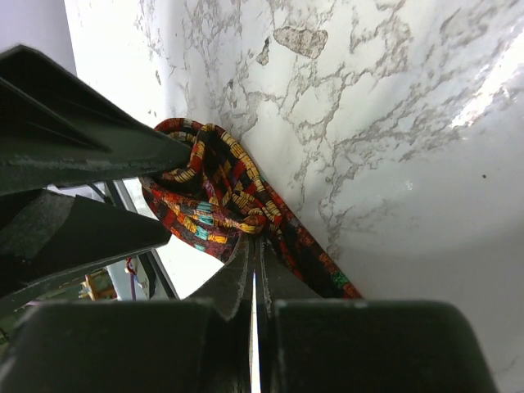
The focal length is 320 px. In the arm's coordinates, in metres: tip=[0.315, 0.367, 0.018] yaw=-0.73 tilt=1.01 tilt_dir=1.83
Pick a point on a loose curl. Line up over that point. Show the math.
Loose curl: at (209, 205)
Where the gripper would land: (273, 235)
Gap right in the image: about -0.012 m
Gap up in the image: about 0.018 m
Image right, in the arm's axes = (cos(yaw), sin(yaw)) = (cos(-0.73), sin(-0.73)) = (0.745, -0.667)
Image up, in the arm's axes = (-sin(yaw), cos(yaw)) = (0.667, 0.745)
Move = gap right * image right + gap up * image up = -0.012 * (0.745, -0.667) + 0.018 * (0.667, 0.745) = (0.003, 0.021) m
Goal = tip + move = (0.315, 0.367) + (0.003, 0.021) = (0.318, 0.388) m
Length of the move = sqrt(0.003^2 + 0.021^2) = 0.021 m
Lined up to begin with (within 0.02 m)? 0.021 >= 0.02, so no
